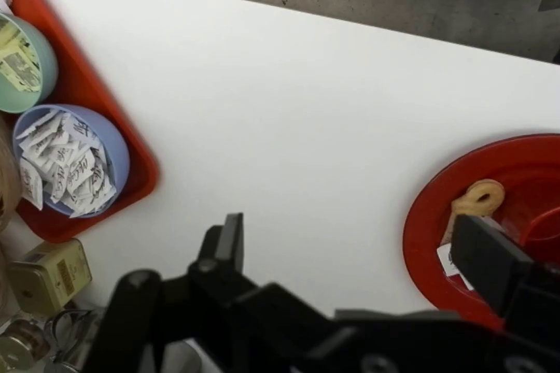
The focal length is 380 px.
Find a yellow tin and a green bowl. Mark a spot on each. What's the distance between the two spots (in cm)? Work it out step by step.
Yellow tin: pixel (58, 277), depth ~ 62.3 cm
Green bowl: pixel (48, 62), depth ~ 49.6 cm
Gap across the image ~ 31.6 cm
Depth gap = 62.3 - 49.6 = 12.7 cm
Straight-line distance = sqrt(gap across the image**2 + depth gap**2) = sqrt(31.6**2 + 12.7**2) = 34.1 cm
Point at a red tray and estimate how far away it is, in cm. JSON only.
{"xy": [115, 122], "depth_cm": 53.1}
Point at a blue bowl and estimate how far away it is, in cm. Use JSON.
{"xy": [115, 151], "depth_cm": 50.6}
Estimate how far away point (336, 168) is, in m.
0.472
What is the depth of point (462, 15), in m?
1.103
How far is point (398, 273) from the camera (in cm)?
50.8
